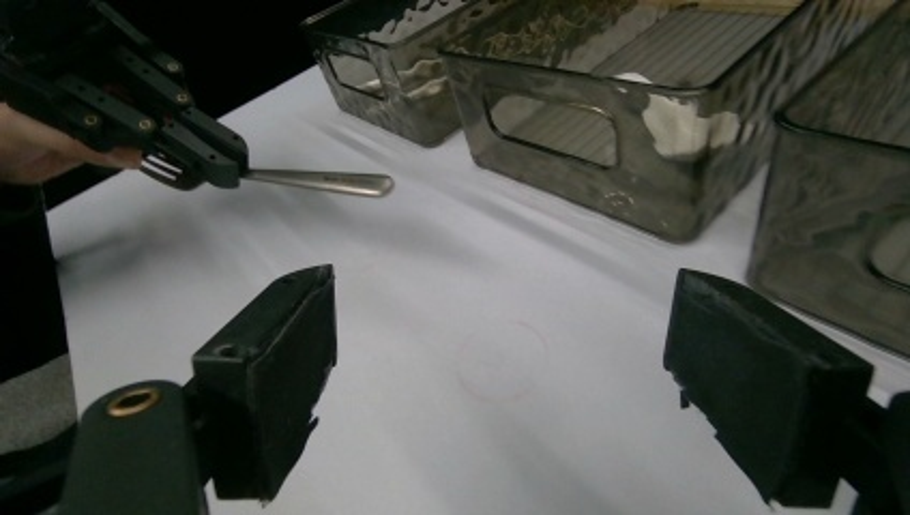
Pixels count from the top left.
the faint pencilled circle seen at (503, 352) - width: 1.5 inches.
